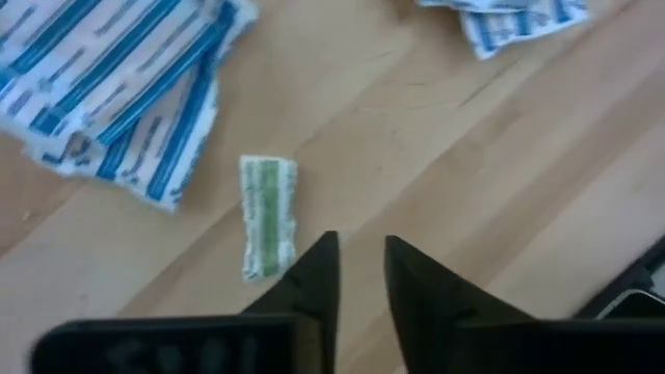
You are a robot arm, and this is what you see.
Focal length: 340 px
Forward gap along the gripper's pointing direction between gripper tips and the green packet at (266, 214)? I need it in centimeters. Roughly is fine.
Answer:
3cm.
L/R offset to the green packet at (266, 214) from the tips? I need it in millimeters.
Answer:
Left: 39mm.
